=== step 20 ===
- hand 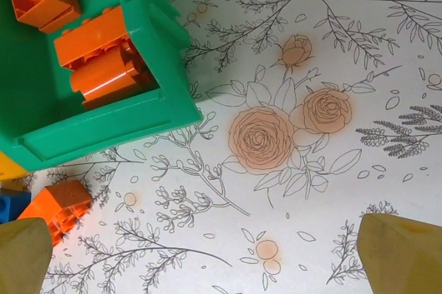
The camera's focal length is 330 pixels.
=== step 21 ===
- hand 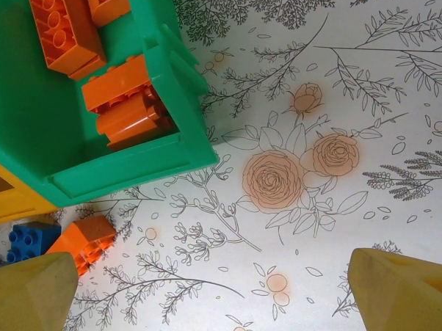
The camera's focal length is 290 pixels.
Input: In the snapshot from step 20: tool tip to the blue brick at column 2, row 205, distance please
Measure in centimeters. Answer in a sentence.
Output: The blue brick at column 2, row 205 lies roughly 19.8 centimeters from the fingertips.
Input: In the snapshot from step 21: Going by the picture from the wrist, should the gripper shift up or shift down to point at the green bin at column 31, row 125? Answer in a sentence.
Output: To line up on the green bin at column 31, row 125, the camera view shows the gripper should go up.
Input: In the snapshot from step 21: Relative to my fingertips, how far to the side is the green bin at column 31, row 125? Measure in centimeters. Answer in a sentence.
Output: Compared with the fingertips, the green bin at column 31, row 125 sits off to the side by 11.6 centimeters left.
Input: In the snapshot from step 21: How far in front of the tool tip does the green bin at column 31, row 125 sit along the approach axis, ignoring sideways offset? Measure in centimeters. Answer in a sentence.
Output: The green bin at column 31, row 125 lies ahead of the gripper tips, along the gripper axis, by 10.6 centimeters.
